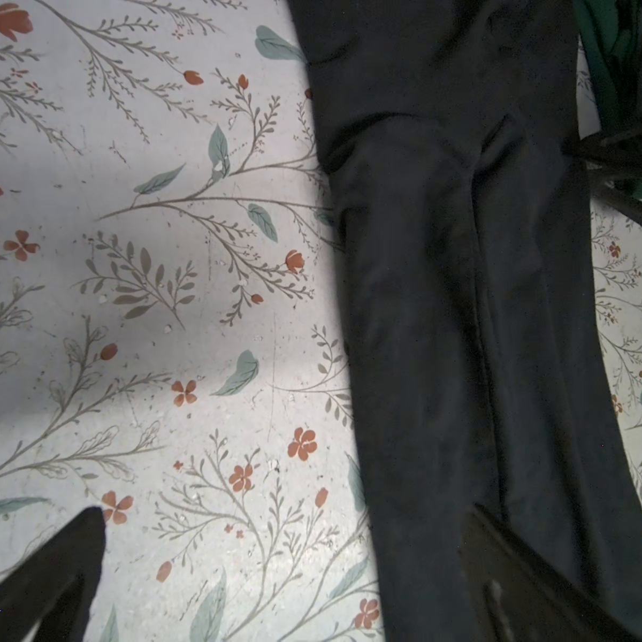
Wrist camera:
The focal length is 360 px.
how much to nudge the hand left or right for the black cloth at x=443, y=85
[A] right 11.1 centimetres
[B] left 11.1 centimetres
A
What is the projected distance from the fingertips to the black cloth at x=443, y=85 along the approach direction?
[A] 21.7 centimetres
[B] 14.8 centimetres
A
I'd like to know the vertical offset, gripper frame, from my fingers' line to the black cloth at x=443, y=85.
[A] up 11.1 centimetres
[B] down 11.1 centimetres
A
